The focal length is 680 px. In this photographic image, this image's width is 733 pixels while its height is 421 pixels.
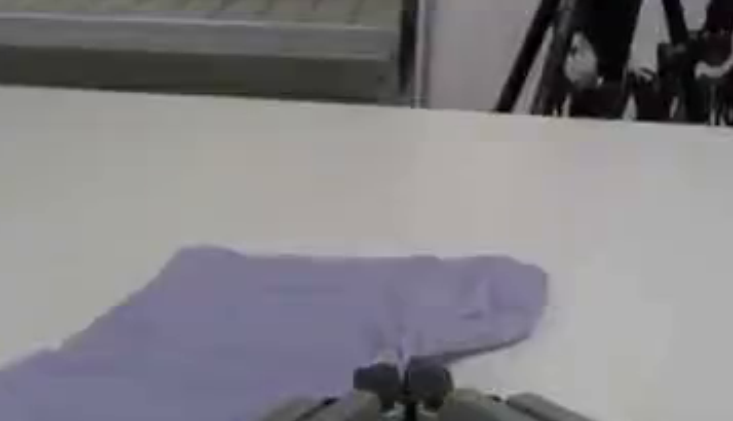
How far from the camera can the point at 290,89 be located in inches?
47.11

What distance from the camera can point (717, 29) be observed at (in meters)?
0.884

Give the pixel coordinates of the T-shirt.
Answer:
(274, 329)

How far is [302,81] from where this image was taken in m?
1.189

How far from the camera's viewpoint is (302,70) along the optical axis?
1.178 metres

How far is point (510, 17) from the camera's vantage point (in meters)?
1.140

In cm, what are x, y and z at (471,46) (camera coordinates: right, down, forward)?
(18.1, -28.1, 117.6)

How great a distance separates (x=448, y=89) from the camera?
3.957 ft

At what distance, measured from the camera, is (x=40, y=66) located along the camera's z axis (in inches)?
48.83

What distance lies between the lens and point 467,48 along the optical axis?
1179mm

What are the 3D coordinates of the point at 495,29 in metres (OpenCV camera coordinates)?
(0.219, -0.304, 1.155)
